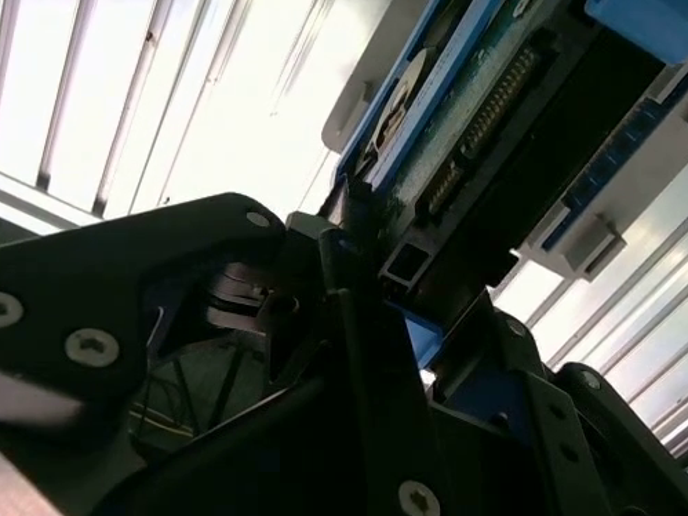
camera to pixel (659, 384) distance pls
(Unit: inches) About 17.1 inches from the camera.
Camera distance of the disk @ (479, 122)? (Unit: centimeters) Depth: 10.4 centimeters.
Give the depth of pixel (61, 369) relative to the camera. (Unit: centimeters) Approximately 6.4 centimeters.
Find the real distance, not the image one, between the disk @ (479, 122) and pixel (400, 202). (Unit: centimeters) Somewhere around 2.9 centimeters.
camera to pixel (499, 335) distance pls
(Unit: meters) About 0.118 meters from the camera.
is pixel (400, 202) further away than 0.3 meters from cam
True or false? false
